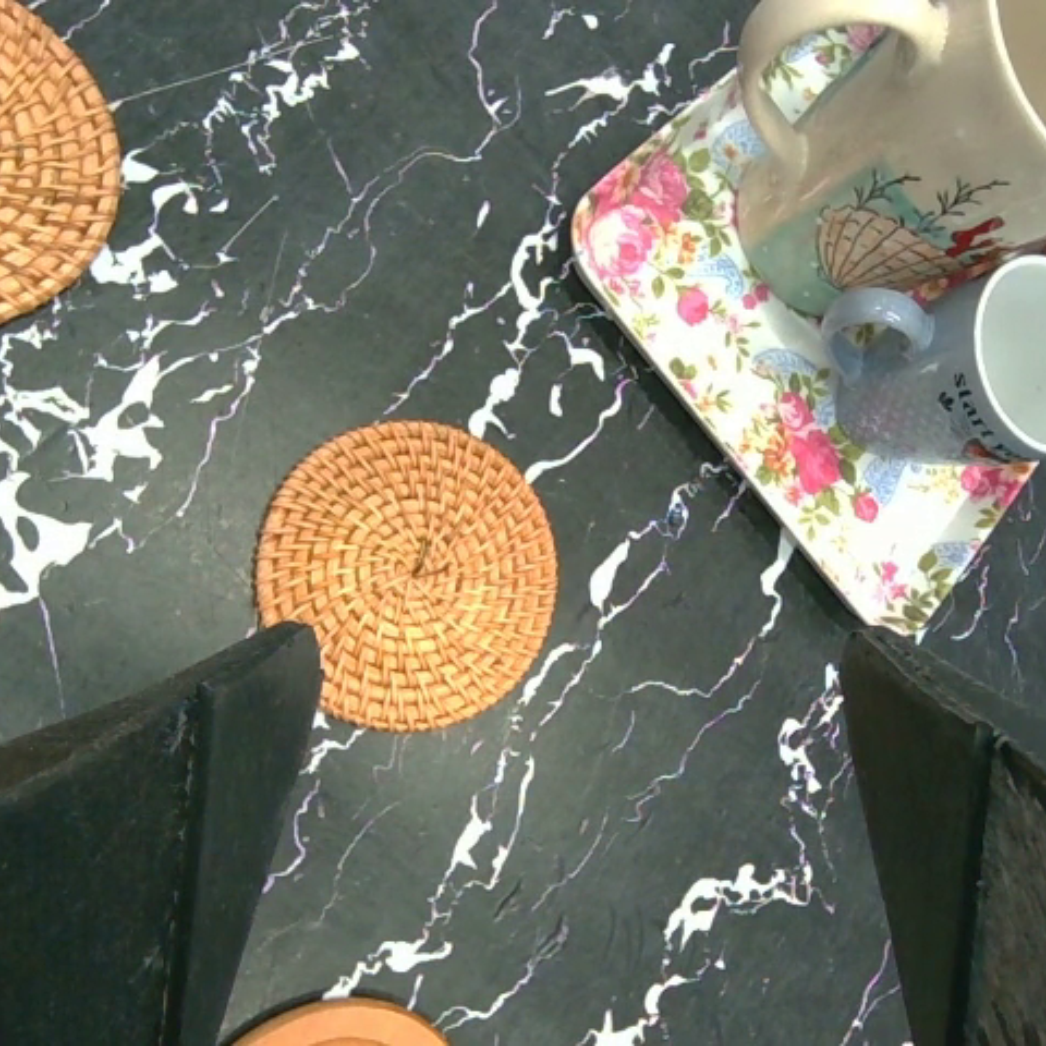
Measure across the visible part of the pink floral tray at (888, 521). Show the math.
Physical size: about 21.3 cm
Edge pixels: (638, 148), (957, 576)
Size in the image = sqrt((957 - 638)^2 + (576 - 148)^2) = 534 px
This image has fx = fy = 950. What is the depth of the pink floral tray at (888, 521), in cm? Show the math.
Depth = focal length * physical size / size in the image = 950 * 21.3 / 534 = 37.9 cm
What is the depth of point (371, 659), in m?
0.293
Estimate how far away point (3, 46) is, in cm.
26.2
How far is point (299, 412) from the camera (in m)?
0.294
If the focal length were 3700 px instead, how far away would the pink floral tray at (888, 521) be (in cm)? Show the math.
Depth = focal length * physical size / size in the image = 3700 * 21.3 / 534 = 147.6 cm
